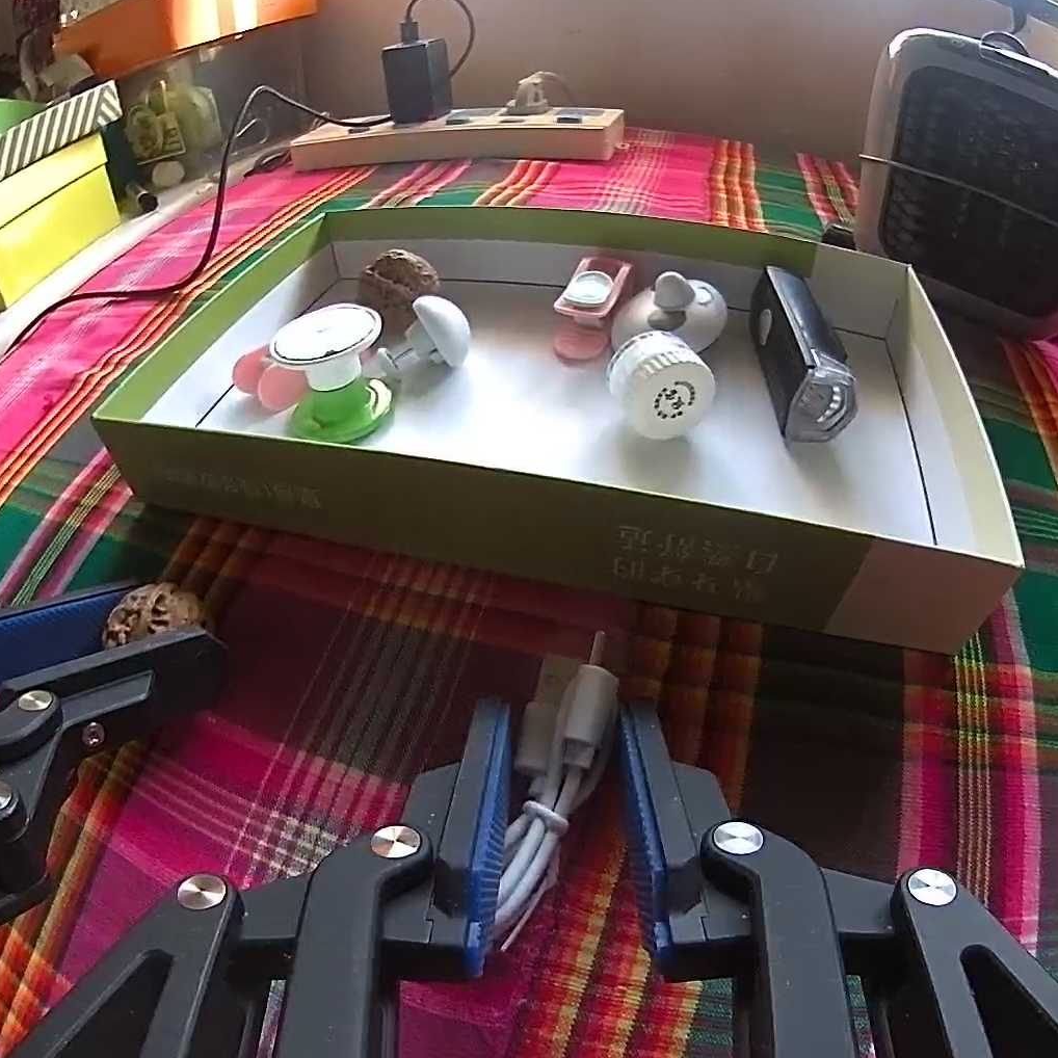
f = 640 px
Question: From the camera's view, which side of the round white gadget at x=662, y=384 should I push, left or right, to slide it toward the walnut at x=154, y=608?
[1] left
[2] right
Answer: [2]

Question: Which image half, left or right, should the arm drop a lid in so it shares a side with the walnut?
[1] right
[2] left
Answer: [2]

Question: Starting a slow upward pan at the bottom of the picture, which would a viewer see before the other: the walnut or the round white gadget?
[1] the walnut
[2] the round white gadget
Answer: [1]

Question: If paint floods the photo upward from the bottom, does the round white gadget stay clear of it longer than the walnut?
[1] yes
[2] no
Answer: [1]

